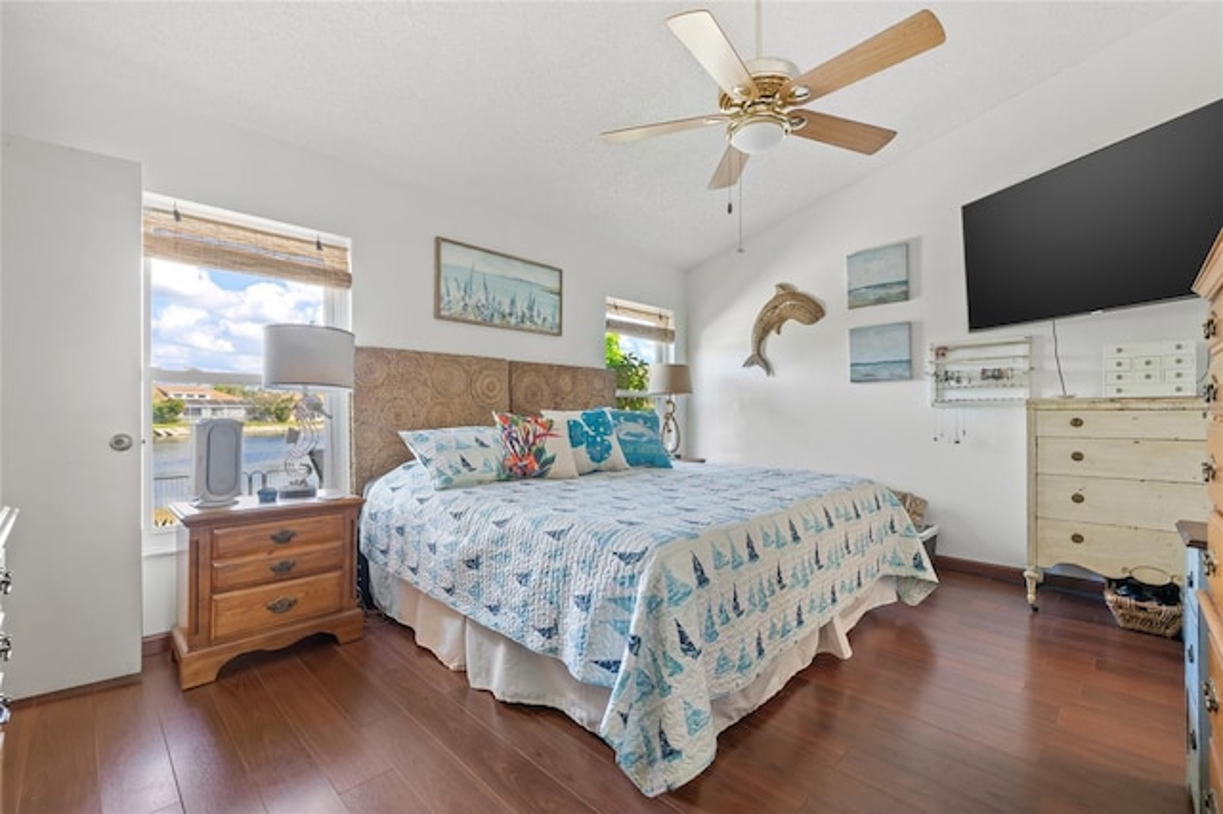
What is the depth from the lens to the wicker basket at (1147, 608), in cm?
246.3
